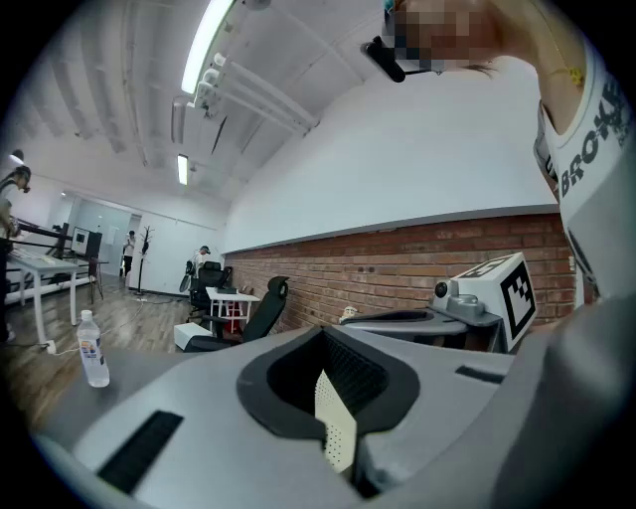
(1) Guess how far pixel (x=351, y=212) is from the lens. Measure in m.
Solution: Maybe 0.88 metres.
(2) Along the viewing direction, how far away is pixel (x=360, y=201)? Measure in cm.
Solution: It's roughly 85 centimetres from the lens.
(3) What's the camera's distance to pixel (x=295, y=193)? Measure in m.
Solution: Around 1.42 metres.
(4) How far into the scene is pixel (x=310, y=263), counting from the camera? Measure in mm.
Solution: 1270 millimetres or so.
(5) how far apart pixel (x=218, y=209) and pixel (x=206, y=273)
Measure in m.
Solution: It's about 2.62 metres.
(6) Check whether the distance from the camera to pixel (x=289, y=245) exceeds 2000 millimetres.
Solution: no
